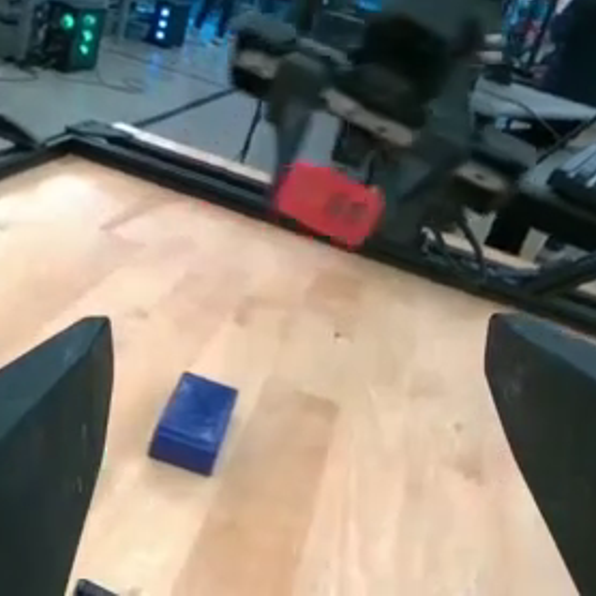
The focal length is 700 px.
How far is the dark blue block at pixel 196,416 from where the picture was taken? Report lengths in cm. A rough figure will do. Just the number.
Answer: 37
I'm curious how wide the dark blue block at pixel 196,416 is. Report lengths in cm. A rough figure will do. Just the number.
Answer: 3
